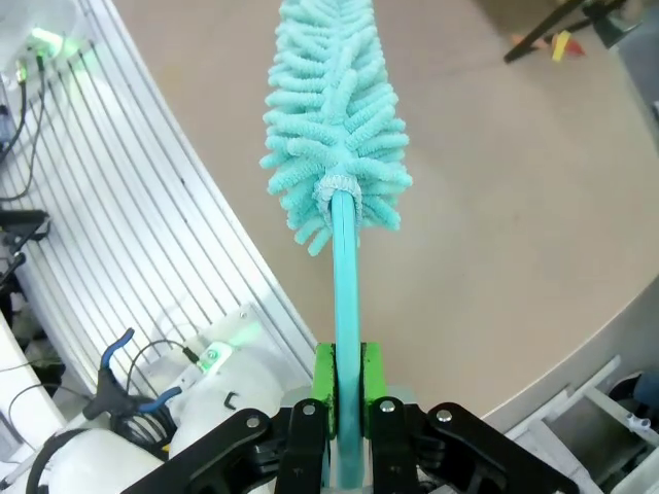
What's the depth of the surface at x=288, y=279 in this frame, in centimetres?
approximately 43.8 cm

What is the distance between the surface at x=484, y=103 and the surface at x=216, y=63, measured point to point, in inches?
approximately 13.0 in

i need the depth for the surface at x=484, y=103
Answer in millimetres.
approximately 387 mm

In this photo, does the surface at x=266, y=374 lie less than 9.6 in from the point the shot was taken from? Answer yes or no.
no

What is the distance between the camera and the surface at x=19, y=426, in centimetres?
approximately 51.7 cm

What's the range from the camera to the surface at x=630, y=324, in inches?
approximately 44.9 in

